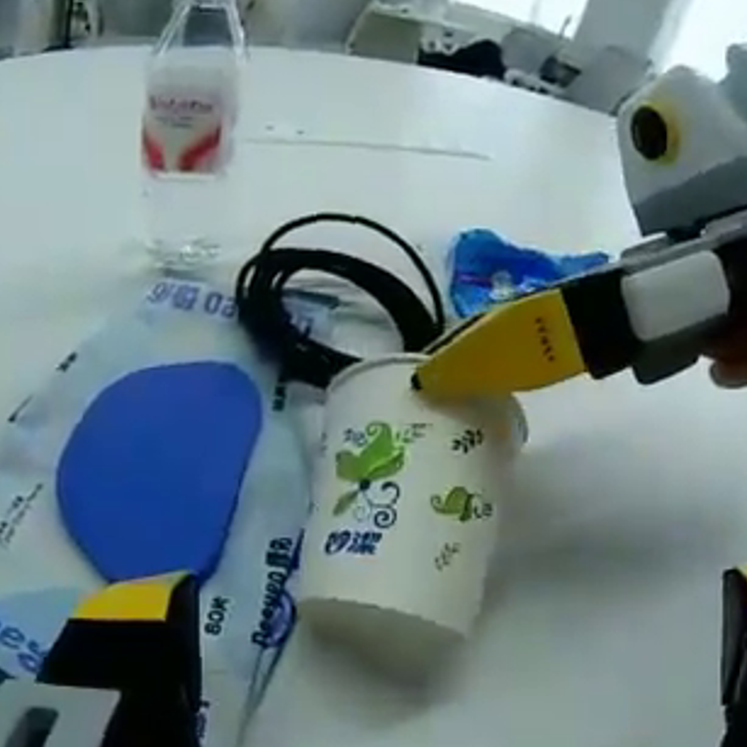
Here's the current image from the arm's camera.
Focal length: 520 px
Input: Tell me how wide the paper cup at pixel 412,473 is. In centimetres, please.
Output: Roughly 5.9cm.
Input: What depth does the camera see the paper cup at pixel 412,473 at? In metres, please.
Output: Roughly 0.148m.
